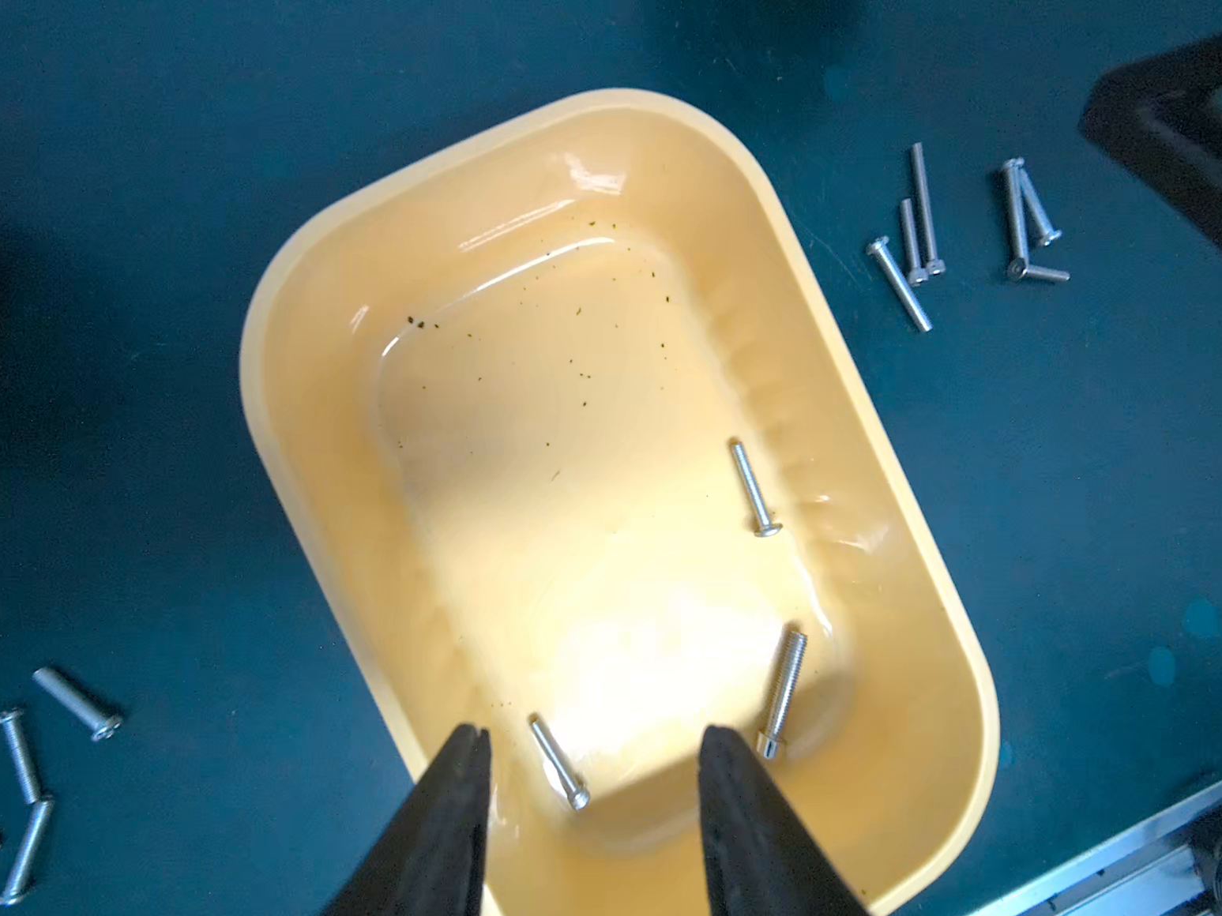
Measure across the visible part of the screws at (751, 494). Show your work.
Real size ≈ 3.2 cm
Edges: (735, 460), (771, 535)
Apparent size = √((771 - 735)² + (535 - 460)²) = 83 px
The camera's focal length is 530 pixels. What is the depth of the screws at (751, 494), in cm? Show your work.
Distance = focal length × real size / apparent size = 530 × 3.2 / 83 = 20.4 cm
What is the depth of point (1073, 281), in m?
0.24
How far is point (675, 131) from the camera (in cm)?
16.1
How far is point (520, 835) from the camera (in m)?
0.19
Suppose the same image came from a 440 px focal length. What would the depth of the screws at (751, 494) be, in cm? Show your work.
Distance = focal length × real size / apparent size = 440 × 3.2 / 83 = 17.0 cm
